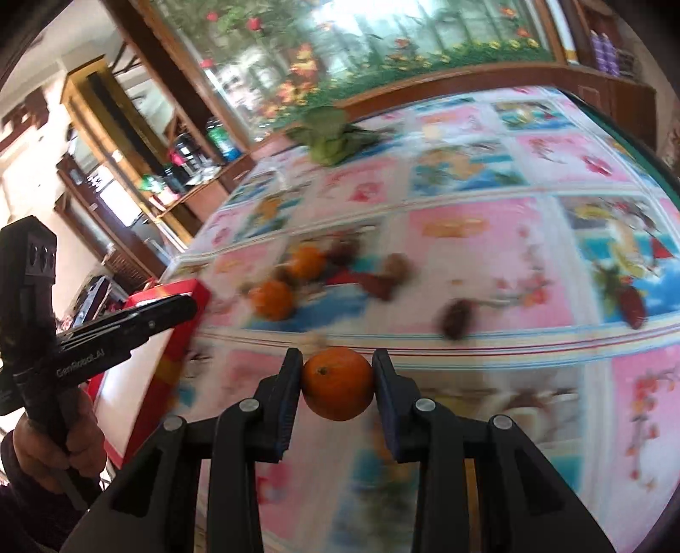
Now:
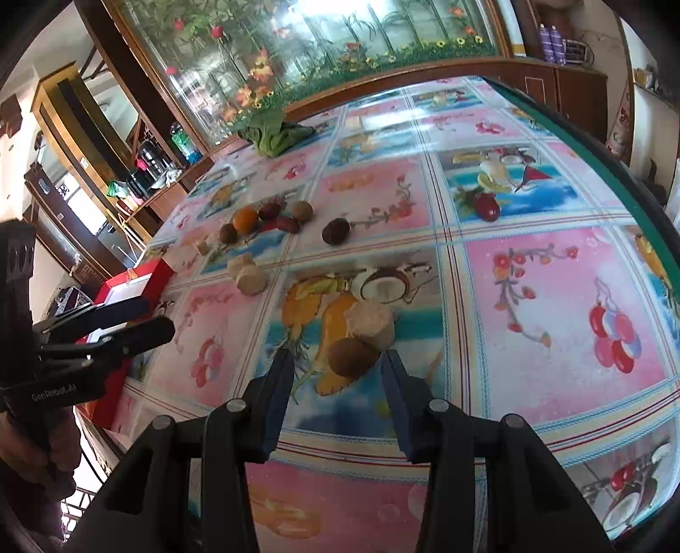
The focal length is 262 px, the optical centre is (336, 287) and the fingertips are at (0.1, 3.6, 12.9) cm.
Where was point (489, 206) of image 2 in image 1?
[634, 301]
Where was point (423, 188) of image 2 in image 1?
[555, 256]
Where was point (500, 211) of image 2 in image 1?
[644, 309]
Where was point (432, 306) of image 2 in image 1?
[575, 454]
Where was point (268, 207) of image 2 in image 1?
[337, 249]
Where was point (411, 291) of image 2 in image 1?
[554, 431]
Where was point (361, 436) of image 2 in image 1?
out of view
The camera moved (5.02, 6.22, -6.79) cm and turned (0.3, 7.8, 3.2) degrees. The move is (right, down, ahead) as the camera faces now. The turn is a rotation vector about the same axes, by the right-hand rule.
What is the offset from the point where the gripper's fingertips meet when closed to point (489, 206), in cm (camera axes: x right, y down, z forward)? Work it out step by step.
Same point in image 1: (634, 301)
Lens distortion: too large to triangulate
Estimated depth ≈ 15.9 cm
Right of the camera ≈ 11.0 cm
Down from the camera ≈ -5.8 cm
Offset = (right, down, depth) - fingertips = (11.0, -5.8, 15.9) - (0.1, 3.6, 12.9) = (10.9, -9.4, 3.0) cm
Would the fingertips close on that exact spot? no
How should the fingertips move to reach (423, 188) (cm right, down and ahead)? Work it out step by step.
Same point in image 1: (555, 256)
Lens distortion: too large to triangulate
Estimated depth ≈ 22.0 cm
Right of the camera ≈ 7.9 cm
Down from the camera ≈ -9.1 cm
Offset = (right, down, depth) - fingertips = (7.9, -9.1, 22.0) - (0.1, 3.6, 12.9) = (7.8, -12.7, 9.1) cm
Would the fingertips close on that exact spot? no
